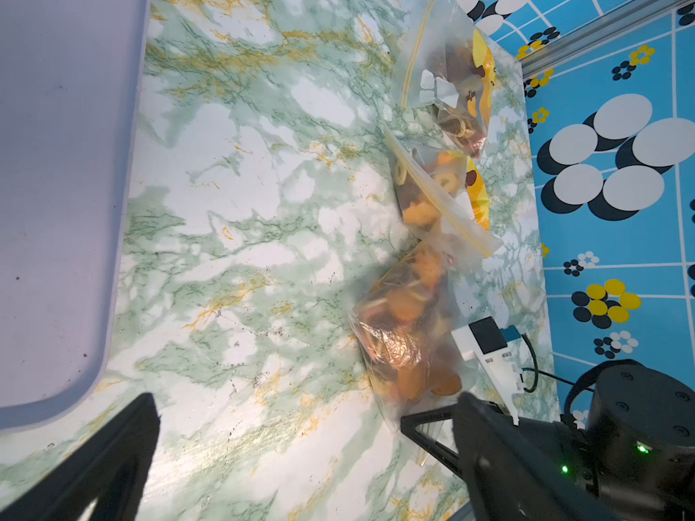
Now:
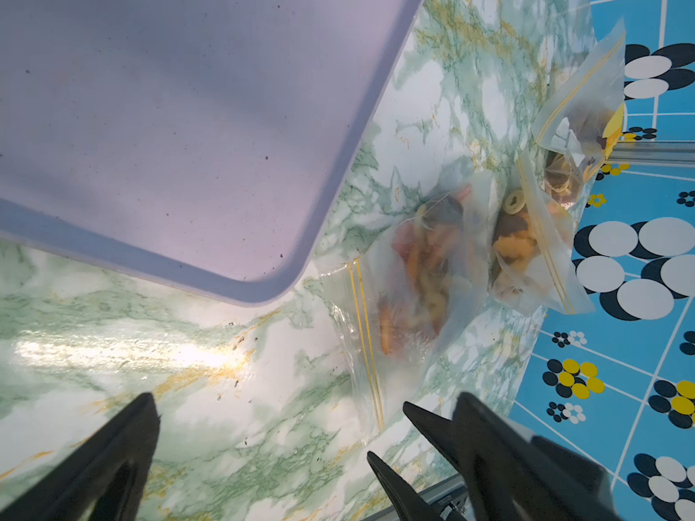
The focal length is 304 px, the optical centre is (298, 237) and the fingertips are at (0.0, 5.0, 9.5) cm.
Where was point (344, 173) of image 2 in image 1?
[120, 251]
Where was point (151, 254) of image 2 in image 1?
out of view
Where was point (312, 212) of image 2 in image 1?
[102, 300]
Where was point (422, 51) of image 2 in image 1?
[187, 103]
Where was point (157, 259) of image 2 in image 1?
out of view
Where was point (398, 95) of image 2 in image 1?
[176, 151]
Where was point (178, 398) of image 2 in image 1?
out of view
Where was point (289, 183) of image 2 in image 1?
[60, 287]
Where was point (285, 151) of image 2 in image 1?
[40, 261]
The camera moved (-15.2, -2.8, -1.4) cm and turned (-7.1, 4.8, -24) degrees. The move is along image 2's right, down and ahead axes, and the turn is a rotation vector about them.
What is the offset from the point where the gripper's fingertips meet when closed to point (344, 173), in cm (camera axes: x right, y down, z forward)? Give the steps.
Same point in image 1: (120, 251)
Lens distortion: small
Corrected for the turn = (120, 251) rotated by (7.1, -4.8, 24) degrees = (100, 129)
Disparity in x = 100 − 344 = -244 px
Pixels from centre = 100 − 298 = -198 px
Depth = (focal length × move right − pixels from centre × move ahead) / disparity = (304 × (-15.2) − (-198) × (-1.4)) / (-244) = (-4620.8 − 277.2) / (-244) = -4898 / (-244) = 20.1 cm
Right of the camera ≈ 3.0 cm
Down from the camera ≈ -4.0 cm
Offset = (right, down, depth) − fingertips = (3.0, -4.0, 20.1) − (0.0, 5.0, 9.5) = (3.0, -9.0, 10.6) cm
Between the fingers? no
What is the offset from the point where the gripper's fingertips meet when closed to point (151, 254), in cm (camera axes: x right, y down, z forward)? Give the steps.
Same point in image 1: out of view, so can't triangulate
Estimated depth ≈ 15.2 cm
Right of the camera = (x − centre x) × depth / focal length = (151 − 298) × 15.2 / 304 = -7.4 cm
Down from the camera = (y − centre y) × depth / focal length = (254 − 237) × 15.2 / 304 = 0.8 cm
Offset = (right, down, depth) − fingertips = (-7.4, 0.8, 15.2) − (0.0, 5.0, 9.5) = (-7.4, -4.2, 5.7) cm
Between the fingers? no
